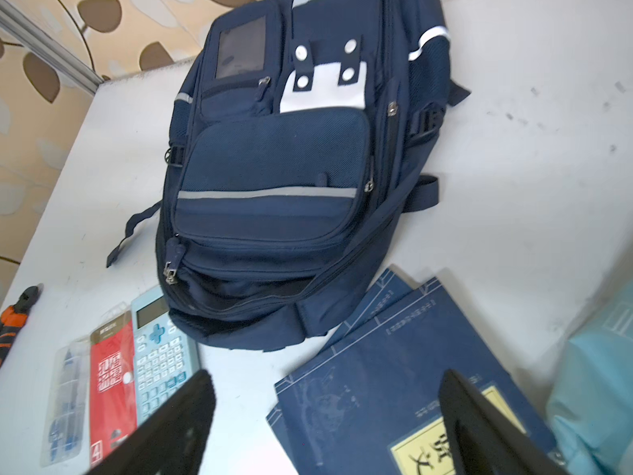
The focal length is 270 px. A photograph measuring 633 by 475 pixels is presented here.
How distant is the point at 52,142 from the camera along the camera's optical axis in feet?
1.971

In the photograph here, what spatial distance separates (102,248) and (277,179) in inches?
13.67

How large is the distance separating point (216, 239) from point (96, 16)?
543mm

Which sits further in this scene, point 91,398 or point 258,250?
point 91,398

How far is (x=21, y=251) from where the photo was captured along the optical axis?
557 millimetres

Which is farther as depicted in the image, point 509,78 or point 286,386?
point 509,78

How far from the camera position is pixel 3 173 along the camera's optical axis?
0.536 metres

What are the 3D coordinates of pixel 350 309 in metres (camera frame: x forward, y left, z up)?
(0.268, -0.034, -0.066)

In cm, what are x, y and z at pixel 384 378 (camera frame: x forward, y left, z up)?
(23.8, -6.0, -11.5)

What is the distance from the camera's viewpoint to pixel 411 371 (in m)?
0.232

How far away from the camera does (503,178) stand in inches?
10.72

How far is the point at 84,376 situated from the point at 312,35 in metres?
0.507

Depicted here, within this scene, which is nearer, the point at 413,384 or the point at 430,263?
the point at 413,384

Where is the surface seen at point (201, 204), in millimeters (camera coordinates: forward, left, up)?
(326, 138, 37)

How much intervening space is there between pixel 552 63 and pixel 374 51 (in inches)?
7.86

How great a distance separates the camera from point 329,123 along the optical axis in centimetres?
29.8

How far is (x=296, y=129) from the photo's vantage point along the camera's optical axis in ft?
1.033

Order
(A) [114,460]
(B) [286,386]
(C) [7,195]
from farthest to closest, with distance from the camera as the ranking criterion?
(C) [7,195] → (B) [286,386] → (A) [114,460]

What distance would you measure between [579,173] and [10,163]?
35.67 inches

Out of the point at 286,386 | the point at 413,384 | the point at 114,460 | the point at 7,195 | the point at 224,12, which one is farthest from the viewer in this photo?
the point at 7,195

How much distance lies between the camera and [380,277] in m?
0.277

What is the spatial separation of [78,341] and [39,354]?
0.262 feet

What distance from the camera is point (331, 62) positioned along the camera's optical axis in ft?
1.049
